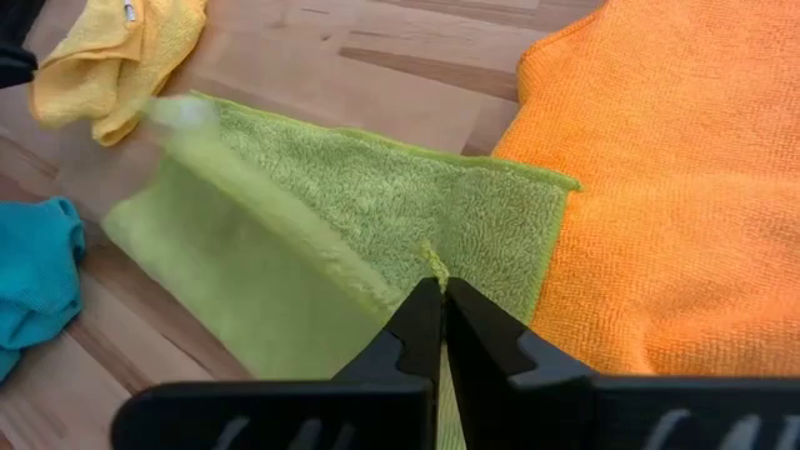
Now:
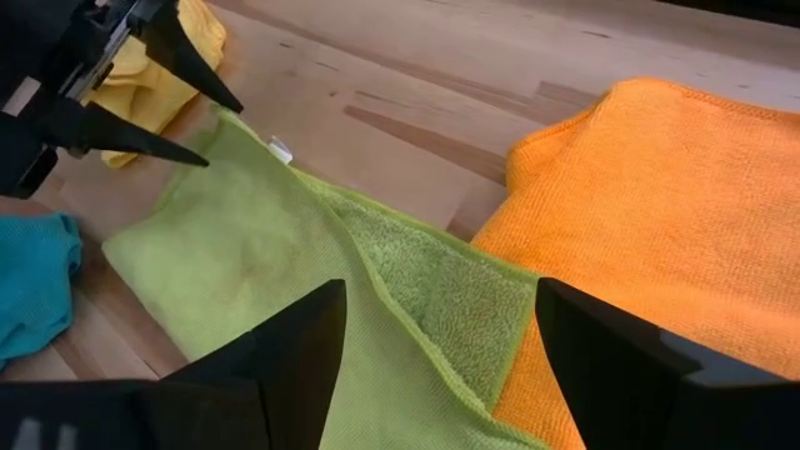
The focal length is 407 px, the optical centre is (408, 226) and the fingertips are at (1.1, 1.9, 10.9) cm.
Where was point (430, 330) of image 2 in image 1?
[453, 251]
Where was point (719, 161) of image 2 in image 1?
[748, 39]
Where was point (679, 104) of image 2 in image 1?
out of view
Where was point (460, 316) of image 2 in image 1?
[486, 230]
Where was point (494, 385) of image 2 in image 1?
[528, 296]
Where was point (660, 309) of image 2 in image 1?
[699, 198]
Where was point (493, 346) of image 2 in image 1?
[524, 255]
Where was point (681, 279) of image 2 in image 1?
[719, 166]
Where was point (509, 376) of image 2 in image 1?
[544, 286]
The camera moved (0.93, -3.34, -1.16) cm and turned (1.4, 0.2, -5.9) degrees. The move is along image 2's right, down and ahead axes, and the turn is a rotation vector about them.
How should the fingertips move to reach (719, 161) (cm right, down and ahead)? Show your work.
Match in image 1: (748, 39)
Lens distortion: small
Corrected for the turn = (748, 39) rotated by (-1.4, -0.2, 5.9) degrees = (759, 87)
Disparity in y = 87 - 161 = -74 px
Pixels from centre = 87 - 226 = -139 px
Depth = (focal length * move down - pixels from centre * move ahead) / disparity = (407 * (-3.34) - (-139) * (-1.16)) / (-74) = (-1359.38 - 161.24) / (-74) = -1520.62 / (-74) = 20.5 cm
Right of the camera ~ 15.9 cm
Down from the camera ~ -3.3 cm
From the fingertips = (right, down, depth) - fingertips = (15.9, -3.3, 20.5) - (1.1, 1.9, 10.9) = (14.8, -5.2, 9.6) cm
Between the fingers? no
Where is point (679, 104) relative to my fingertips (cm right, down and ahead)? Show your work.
Match in image 1: out of view, so can't triangulate
Estimated depth ~ 21.0 cm
Right of the camera ~ 14.2 cm
Down from the camera ~ -6.4 cm
From the fingertips = (right, down, depth) - fingertips = (14.2, -6.4, 21.0) - (1.1, 1.9, 10.9) = (13.1, -8.3, 10.1) cm
Between the fingers? no
